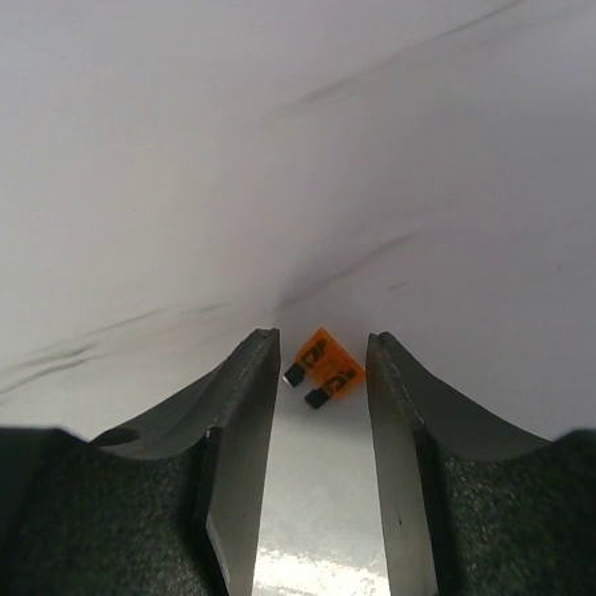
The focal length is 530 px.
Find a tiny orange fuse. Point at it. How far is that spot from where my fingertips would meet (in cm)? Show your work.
Where the fingertips would meet: pixel (311, 343), depth: about 14.9 cm
Tiny orange fuse: pixel (323, 359), depth: about 15.1 cm
Forward = object depth - fingertip depth = 15.1 - 14.9 = 0.2 cm
Right of the fingertips: about 0.3 cm
Down from the fingertips: about 0.5 cm
Straight-line distance = sqrt(forward^2 + right^2 + down^2) = sqrt(0.2^2 + 0.3^2 + 0.5^2) = 0.6 cm
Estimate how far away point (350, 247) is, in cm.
15.1
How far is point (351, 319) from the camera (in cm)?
15.2
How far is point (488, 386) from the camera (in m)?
0.150
